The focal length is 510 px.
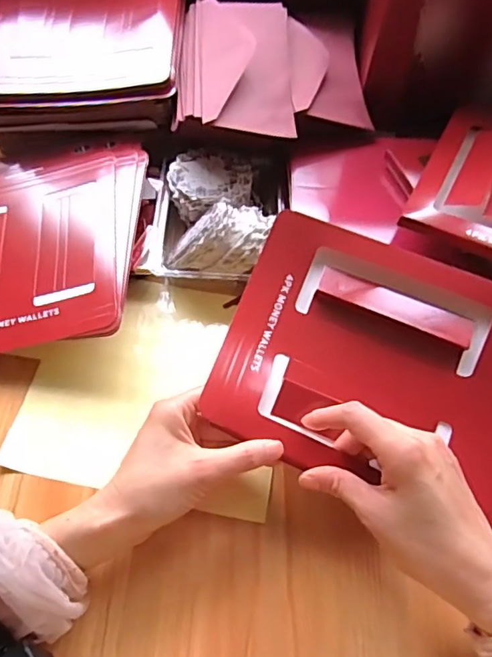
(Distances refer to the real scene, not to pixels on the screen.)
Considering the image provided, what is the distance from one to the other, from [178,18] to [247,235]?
29.4 centimetres

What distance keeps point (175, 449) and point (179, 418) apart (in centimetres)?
2.6

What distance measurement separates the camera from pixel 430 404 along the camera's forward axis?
1.354ft

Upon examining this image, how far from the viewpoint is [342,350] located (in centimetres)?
41.6

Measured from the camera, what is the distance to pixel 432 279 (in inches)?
17.35

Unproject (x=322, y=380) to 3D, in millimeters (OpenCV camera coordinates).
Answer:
(57, 42, 398)

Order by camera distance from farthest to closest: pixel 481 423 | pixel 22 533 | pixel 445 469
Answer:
pixel 481 423, pixel 445 469, pixel 22 533

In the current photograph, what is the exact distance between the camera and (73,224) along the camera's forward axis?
1.643 ft

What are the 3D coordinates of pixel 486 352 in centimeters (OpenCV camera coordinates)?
(18.5, 2.2, 42.3)

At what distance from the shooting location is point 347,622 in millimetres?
338

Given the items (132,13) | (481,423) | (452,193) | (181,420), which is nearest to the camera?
(181,420)

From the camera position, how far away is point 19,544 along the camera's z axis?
276 mm

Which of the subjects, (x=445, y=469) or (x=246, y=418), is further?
(x=246, y=418)

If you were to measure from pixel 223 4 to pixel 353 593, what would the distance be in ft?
1.887

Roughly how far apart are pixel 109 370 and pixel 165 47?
35.1cm

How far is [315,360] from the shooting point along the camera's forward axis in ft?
1.333

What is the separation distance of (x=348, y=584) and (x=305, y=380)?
0.491 feet

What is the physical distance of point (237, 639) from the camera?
0.323 meters

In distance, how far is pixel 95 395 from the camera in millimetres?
433

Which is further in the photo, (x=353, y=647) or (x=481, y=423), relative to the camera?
(x=481, y=423)

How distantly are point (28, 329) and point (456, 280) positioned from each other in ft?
1.168

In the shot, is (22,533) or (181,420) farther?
(181,420)

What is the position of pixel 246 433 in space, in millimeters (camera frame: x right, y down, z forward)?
(0, 76, 360)
